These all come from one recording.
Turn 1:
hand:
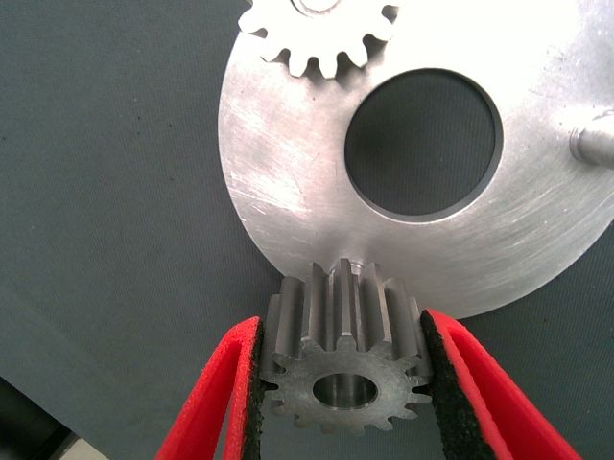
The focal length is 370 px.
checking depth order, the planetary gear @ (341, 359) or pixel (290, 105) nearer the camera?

The planetary gear @ (341, 359) is in front.

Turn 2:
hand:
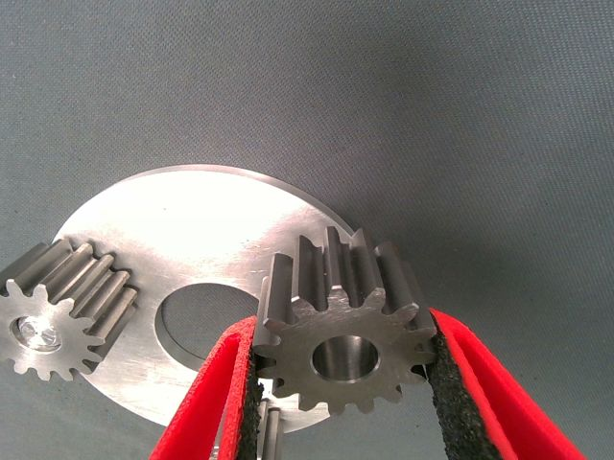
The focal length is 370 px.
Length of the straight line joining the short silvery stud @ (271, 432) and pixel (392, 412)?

Around 62 millimeters.

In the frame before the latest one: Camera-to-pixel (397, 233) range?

Roughly 137 millimeters.

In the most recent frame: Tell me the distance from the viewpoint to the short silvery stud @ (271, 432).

Estimated at 159 millimeters.

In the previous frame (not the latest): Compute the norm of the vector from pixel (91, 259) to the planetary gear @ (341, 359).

Best guess: 135 millimeters.

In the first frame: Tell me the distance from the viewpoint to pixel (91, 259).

That's 166 millimeters.

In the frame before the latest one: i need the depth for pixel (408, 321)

Estimated at 88 millimeters.

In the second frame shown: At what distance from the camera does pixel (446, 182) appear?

126 millimeters, roughly.

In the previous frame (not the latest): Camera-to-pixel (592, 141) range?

Somewhere near 110 millimeters.

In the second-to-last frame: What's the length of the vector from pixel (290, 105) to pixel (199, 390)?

About 91 millimeters, straight-line.

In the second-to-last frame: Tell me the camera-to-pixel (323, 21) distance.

Around 88 millimeters.

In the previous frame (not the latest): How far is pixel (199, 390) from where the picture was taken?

Close to 73 millimeters.

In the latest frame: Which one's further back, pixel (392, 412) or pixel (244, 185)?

Pixel (392, 412) is the farther one.

